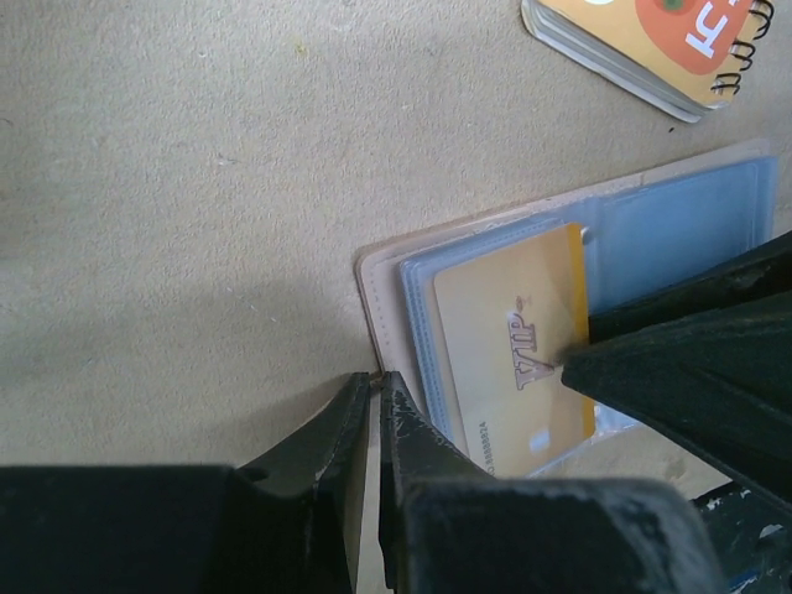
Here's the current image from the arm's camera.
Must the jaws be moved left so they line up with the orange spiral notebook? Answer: no
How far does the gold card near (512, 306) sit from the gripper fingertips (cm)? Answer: 4.9
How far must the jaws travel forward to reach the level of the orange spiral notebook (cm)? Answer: 7.1
